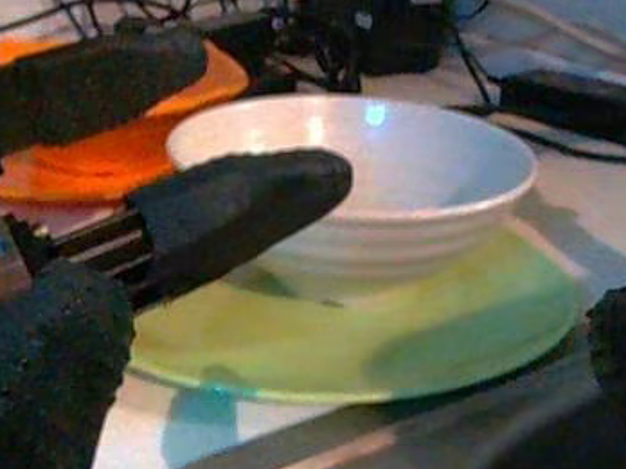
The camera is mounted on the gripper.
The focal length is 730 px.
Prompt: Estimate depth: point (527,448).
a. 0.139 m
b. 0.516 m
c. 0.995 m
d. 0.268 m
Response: d

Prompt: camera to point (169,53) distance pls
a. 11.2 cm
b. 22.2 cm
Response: b

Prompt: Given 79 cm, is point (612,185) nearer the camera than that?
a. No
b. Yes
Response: b

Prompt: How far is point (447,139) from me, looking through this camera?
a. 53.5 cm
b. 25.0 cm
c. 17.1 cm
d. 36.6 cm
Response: d

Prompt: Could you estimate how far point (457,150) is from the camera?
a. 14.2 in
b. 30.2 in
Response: a

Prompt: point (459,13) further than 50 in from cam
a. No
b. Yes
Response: a

